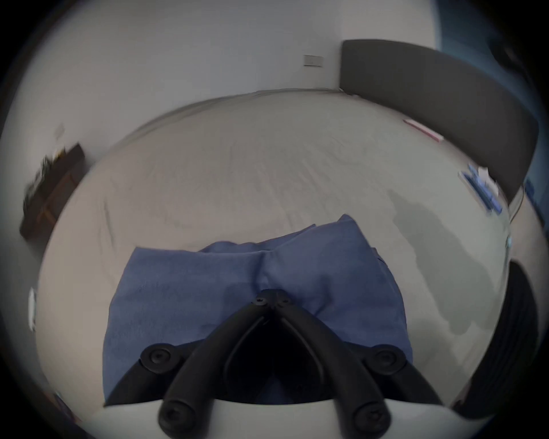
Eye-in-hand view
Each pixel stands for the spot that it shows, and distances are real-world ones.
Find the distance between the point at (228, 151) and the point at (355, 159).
The distance is about 25.5 centimeters.

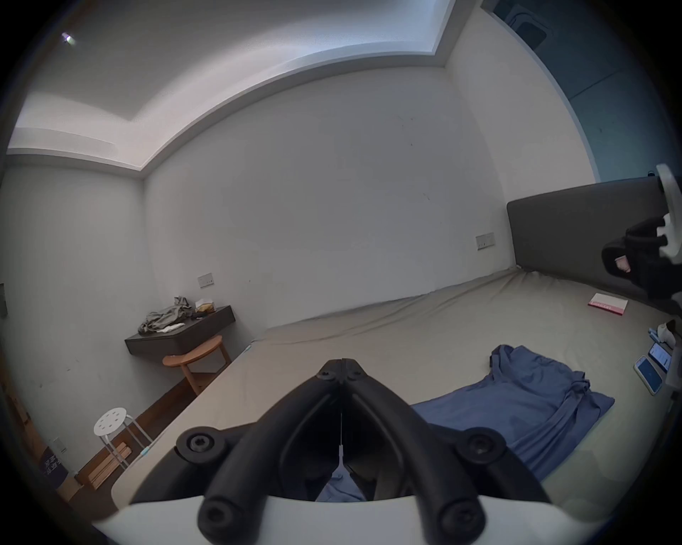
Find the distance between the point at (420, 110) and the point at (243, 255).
The distance is about 174.6 centimeters.

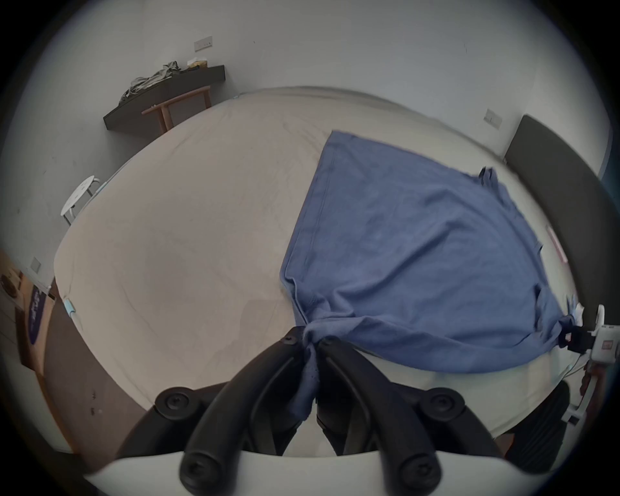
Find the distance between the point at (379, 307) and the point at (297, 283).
The distance is about 8.5 centimeters.

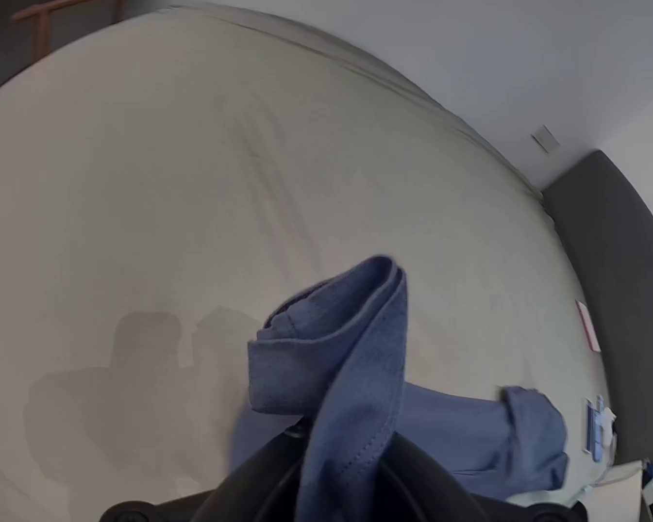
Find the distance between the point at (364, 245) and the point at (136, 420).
The distance is about 30.0 centimeters.

